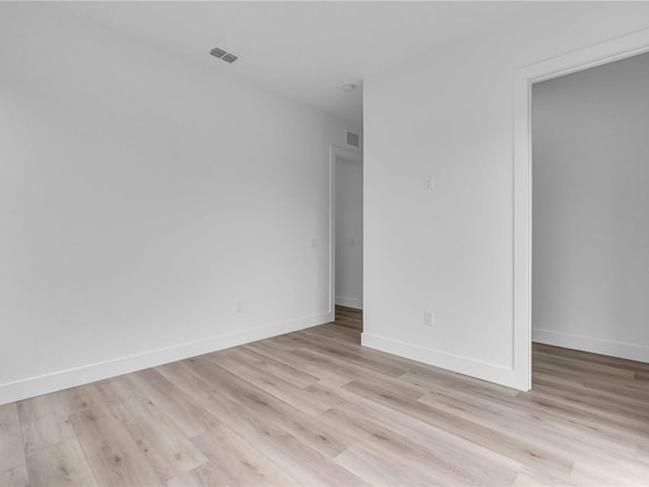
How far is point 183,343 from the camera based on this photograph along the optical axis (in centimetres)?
335

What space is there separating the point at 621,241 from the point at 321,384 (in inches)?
121

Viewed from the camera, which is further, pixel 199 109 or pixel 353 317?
pixel 353 317

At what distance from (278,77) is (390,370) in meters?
3.14

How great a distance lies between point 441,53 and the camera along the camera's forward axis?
3.13m

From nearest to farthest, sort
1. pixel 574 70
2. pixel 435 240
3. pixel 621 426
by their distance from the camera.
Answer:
pixel 621 426 → pixel 574 70 → pixel 435 240

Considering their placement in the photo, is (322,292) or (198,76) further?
(322,292)

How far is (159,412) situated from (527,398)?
2.52m

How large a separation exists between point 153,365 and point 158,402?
30.2 inches

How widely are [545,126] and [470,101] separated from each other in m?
1.37

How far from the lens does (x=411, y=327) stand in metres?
3.34

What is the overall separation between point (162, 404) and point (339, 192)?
4.28m

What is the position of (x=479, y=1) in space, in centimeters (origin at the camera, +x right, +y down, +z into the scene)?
(111, -173, 252)

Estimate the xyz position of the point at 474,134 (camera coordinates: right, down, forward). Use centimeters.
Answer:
(124, -90, 291)

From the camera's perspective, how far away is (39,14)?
2.58 m

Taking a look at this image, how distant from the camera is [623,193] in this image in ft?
10.8

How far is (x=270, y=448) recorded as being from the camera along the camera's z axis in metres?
1.91

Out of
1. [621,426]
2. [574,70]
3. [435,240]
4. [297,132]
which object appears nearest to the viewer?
[621,426]

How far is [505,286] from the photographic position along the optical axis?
2.74m

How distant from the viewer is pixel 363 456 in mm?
1833

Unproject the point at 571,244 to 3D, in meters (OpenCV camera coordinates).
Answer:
(2.52, 0.01, 3.57)

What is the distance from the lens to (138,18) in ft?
9.13

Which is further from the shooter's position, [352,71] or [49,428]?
[352,71]
